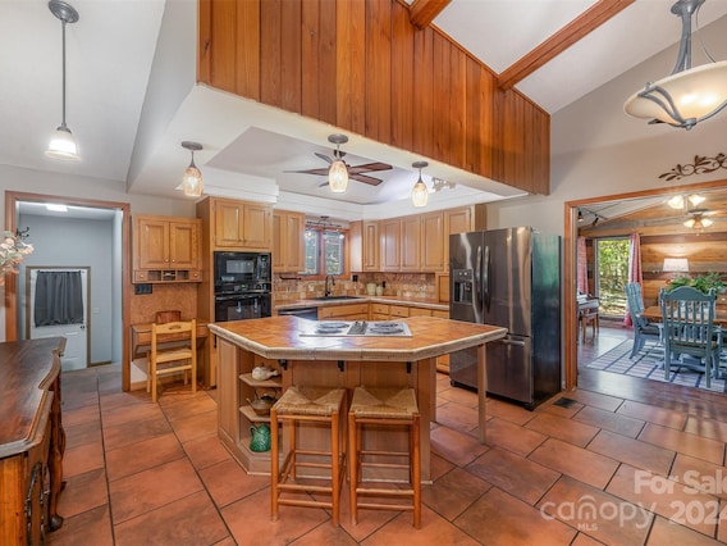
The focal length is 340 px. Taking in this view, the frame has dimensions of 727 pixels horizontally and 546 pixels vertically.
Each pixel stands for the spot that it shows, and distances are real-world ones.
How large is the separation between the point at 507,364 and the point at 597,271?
21.2 feet

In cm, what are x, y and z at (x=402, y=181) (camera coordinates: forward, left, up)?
(452, -52, 122)

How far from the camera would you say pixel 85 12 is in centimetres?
202

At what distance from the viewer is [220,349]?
8.53 ft

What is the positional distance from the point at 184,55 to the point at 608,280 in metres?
9.54

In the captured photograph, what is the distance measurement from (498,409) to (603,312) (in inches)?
266

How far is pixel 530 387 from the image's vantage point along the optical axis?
10.7 ft

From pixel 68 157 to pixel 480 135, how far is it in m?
3.01

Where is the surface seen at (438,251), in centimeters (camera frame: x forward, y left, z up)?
(474, -104, 30)

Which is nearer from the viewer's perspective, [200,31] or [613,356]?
[200,31]

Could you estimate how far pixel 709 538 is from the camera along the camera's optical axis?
1.76 m

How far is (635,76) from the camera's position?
11.0 ft

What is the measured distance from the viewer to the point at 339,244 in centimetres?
594

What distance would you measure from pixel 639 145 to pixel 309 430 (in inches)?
157

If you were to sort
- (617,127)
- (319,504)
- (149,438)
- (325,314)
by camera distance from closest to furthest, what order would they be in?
(319,504) → (149,438) → (617,127) → (325,314)

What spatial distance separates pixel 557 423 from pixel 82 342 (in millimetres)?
6887

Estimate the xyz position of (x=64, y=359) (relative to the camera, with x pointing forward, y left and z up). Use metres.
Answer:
(5.34, 4.81, -1.39)

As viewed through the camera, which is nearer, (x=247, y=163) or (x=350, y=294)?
(x=247, y=163)

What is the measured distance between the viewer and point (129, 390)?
3770 millimetres

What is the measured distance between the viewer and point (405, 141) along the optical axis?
7.50 feet

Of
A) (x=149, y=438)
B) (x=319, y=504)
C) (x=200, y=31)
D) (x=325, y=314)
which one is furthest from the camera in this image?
(x=325, y=314)

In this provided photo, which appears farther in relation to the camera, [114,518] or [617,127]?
[617,127]

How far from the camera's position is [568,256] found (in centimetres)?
380
